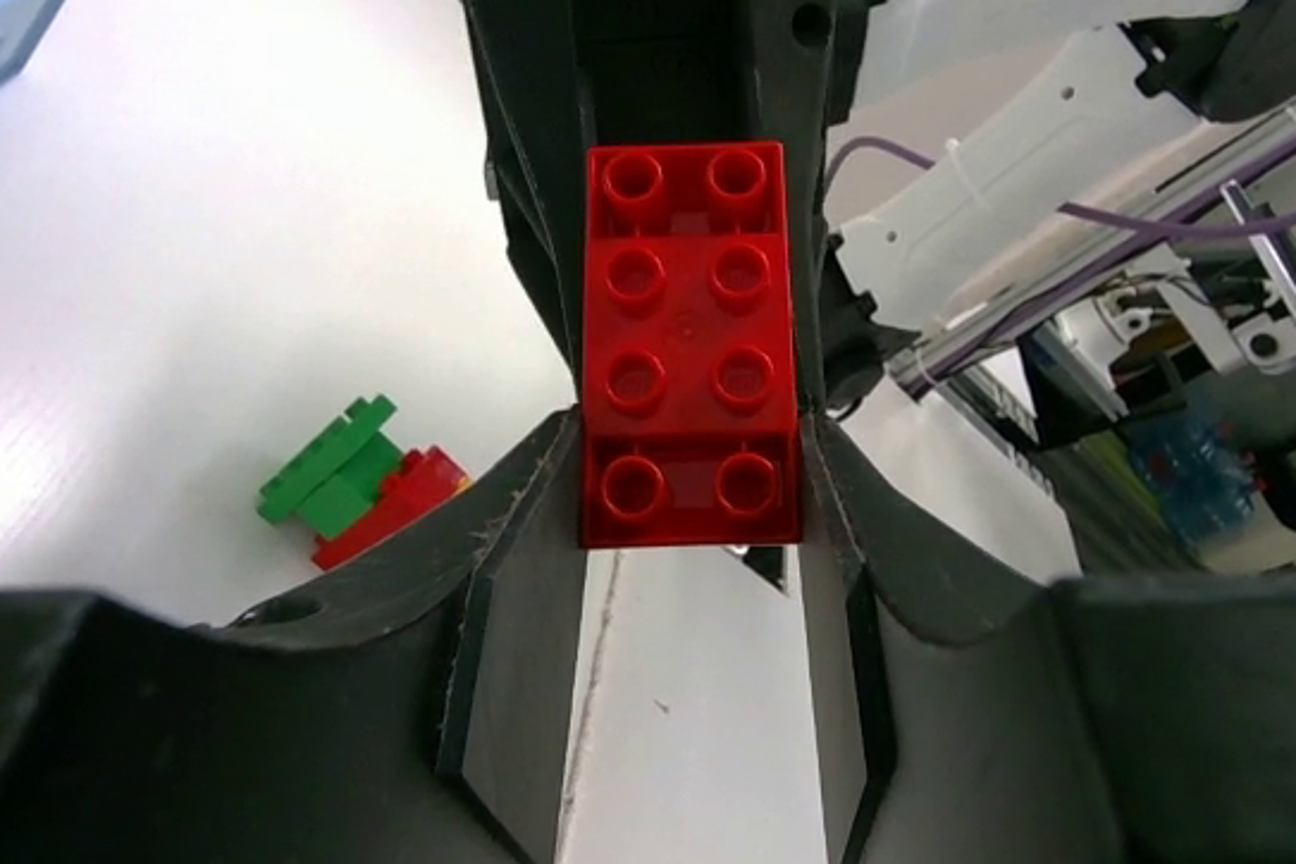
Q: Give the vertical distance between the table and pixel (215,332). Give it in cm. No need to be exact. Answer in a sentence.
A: It's 0 cm up.
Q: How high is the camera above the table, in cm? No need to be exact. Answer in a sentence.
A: The camera is at 34 cm.
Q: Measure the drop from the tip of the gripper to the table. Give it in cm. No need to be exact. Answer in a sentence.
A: The drop is 26 cm.
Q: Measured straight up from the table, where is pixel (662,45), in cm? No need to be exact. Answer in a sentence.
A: It's 27 cm up.
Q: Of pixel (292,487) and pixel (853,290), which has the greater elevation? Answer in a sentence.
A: It's pixel (853,290).
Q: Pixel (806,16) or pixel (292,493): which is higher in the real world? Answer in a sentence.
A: Pixel (806,16) is higher.
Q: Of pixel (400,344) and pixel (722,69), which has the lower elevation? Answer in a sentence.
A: Pixel (400,344) is lower.
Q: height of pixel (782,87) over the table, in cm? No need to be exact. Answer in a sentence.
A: It's 29 cm up.
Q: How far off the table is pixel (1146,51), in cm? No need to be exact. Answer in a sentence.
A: Its height is 35 cm.
